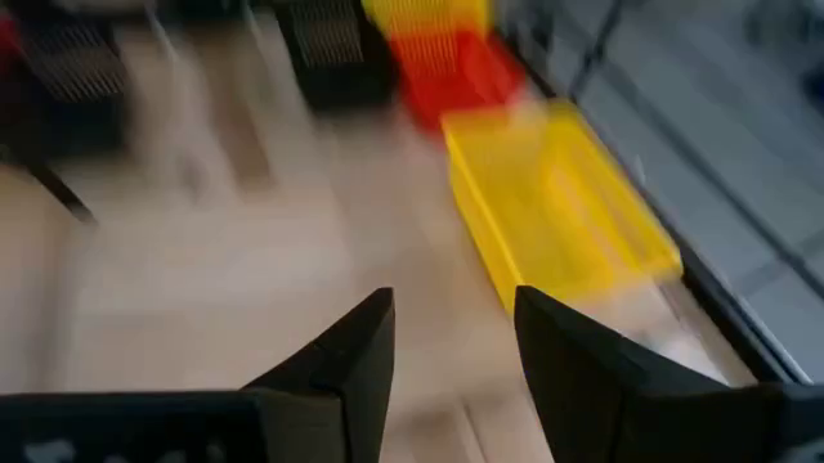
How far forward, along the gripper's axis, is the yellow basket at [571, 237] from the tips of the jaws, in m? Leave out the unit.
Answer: 0.234
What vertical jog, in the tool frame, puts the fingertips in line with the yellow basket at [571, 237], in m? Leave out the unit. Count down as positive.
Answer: 0.073
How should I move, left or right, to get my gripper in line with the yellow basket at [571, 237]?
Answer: right
